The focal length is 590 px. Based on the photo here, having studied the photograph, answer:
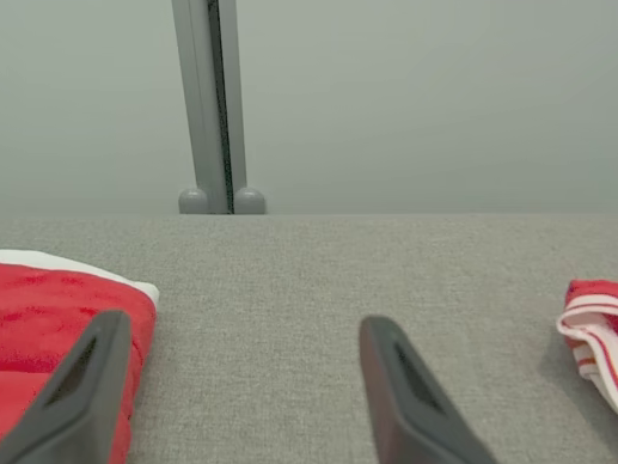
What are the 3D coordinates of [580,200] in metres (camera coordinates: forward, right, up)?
(0.713, 0.308, 0.035)

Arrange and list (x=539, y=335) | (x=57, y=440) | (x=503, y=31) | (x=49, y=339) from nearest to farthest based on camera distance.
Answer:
(x=57, y=440), (x=49, y=339), (x=539, y=335), (x=503, y=31)

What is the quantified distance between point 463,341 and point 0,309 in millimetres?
222

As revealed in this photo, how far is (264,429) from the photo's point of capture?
0.249 meters

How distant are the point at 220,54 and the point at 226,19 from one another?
0.145 ft

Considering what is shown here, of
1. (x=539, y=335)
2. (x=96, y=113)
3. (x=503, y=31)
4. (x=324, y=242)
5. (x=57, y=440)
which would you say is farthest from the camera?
(x=96, y=113)

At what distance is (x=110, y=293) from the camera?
0.270m

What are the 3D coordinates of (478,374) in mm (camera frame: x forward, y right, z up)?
(284, 80, -68)

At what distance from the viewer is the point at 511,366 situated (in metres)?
0.289

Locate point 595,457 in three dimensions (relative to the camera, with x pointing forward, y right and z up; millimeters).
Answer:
(243, 117, -92)

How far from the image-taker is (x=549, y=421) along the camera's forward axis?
0.259 meters

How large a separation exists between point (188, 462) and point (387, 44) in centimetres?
51.6

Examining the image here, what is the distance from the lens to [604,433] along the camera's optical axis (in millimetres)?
254

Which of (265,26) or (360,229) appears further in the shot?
(265,26)

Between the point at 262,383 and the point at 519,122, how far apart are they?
1.665 feet

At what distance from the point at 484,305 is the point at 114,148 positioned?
52.7cm

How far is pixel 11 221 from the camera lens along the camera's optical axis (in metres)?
0.448

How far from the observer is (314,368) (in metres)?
0.283

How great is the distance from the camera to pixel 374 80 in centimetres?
66.2

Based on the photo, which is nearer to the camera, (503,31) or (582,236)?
(582,236)

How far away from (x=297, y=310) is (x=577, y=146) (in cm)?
48.7

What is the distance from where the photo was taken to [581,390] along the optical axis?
0.276 m

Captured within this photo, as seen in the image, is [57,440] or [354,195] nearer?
[57,440]
